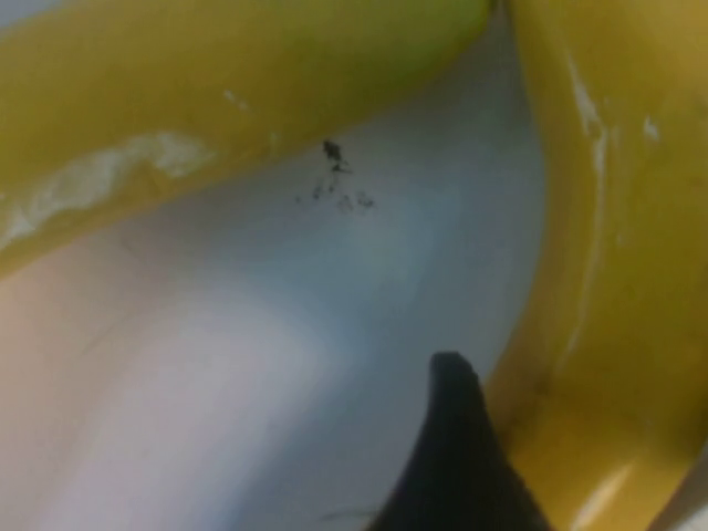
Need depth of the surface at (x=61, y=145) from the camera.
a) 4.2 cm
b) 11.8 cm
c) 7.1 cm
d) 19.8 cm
b) 11.8 cm
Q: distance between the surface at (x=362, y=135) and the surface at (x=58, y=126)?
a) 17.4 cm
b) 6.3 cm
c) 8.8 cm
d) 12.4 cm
b) 6.3 cm
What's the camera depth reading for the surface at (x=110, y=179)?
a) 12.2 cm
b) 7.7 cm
a) 12.2 cm
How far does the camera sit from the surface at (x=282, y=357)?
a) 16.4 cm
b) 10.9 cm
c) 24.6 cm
a) 16.4 cm
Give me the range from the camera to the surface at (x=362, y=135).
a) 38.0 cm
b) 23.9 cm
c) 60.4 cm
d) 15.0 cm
d) 15.0 cm
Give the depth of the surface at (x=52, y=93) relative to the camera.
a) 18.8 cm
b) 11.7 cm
b) 11.7 cm
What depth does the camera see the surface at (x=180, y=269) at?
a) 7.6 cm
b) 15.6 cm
b) 15.6 cm
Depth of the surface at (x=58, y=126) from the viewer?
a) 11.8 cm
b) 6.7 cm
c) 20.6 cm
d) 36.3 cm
a) 11.8 cm
